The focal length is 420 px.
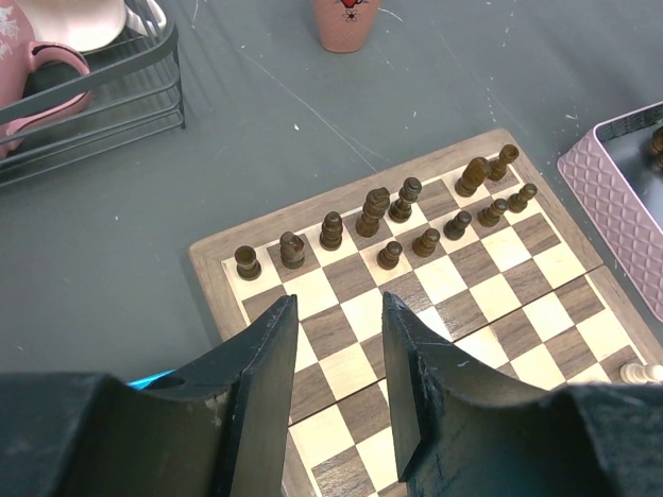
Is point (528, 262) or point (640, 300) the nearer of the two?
point (528, 262)

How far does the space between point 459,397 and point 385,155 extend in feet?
1.100

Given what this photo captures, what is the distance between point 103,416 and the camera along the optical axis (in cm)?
3.4

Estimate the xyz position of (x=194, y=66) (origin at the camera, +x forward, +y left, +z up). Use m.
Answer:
(0.391, 0.129, 0.172)

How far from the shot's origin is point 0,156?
0.285 m

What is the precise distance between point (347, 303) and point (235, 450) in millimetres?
234

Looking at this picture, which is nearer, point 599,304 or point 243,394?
point 243,394

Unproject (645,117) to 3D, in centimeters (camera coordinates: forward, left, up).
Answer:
(38.1, -29.3, 12.2)

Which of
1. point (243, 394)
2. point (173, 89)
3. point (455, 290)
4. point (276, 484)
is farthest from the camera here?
point (173, 89)

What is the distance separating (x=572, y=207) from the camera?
0.371 m

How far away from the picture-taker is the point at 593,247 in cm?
32.8

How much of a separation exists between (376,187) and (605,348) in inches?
8.16

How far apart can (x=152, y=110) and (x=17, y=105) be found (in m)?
0.138

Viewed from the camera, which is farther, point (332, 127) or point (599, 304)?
point (332, 127)

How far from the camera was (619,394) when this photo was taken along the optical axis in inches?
1.28

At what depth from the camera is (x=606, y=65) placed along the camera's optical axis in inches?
17.39

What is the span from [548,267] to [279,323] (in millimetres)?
275

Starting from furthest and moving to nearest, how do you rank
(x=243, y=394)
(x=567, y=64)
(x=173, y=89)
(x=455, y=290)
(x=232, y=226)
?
(x=567, y=64)
(x=173, y=89)
(x=232, y=226)
(x=455, y=290)
(x=243, y=394)

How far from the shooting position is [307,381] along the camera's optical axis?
272mm

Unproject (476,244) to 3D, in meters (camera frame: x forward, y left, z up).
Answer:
(0.320, -0.112, 0.003)

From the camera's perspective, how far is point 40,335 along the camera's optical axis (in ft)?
0.958

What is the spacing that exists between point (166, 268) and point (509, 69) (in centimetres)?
38.6

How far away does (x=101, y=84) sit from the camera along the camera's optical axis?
0.249 meters
